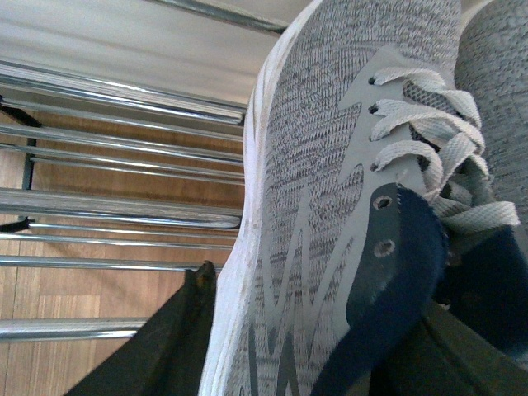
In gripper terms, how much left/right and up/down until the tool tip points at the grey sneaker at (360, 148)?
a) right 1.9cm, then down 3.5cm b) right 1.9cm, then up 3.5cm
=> b)
